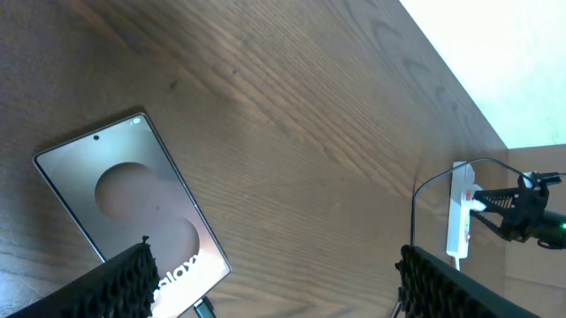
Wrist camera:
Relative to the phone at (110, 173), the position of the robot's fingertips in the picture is lower.
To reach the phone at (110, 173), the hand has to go left.
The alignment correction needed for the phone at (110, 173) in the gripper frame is 12.7 cm left and 2.9 cm down.
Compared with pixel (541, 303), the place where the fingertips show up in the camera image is higher.
